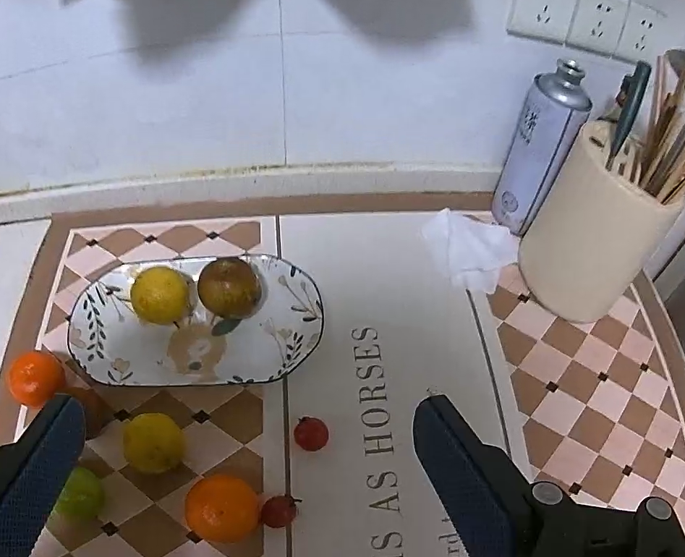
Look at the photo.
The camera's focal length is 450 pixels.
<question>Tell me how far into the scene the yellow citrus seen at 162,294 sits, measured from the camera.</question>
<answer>The depth is 40.9cm.</answer>
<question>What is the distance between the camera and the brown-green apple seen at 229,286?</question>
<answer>42.5cm from the camera.</answer>
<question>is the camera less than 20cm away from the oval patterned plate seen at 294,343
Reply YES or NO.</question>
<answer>NO.</answer>
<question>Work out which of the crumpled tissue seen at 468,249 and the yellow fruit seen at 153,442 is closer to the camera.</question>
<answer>It looks like the yellow fruit is nearer.</answer>
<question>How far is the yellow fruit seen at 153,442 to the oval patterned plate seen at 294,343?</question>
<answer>Around 17.3cm.</answer>
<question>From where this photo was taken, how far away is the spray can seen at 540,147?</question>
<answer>48.6cm.</answer>
